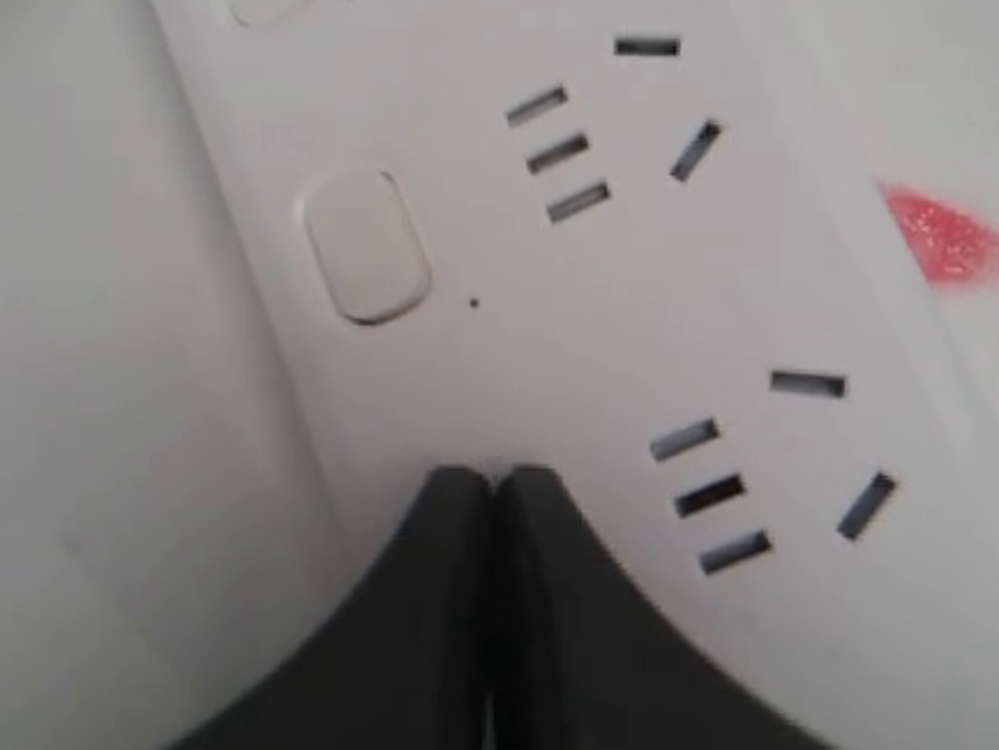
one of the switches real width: 1.2 centimeters
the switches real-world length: 1.8 centimeters
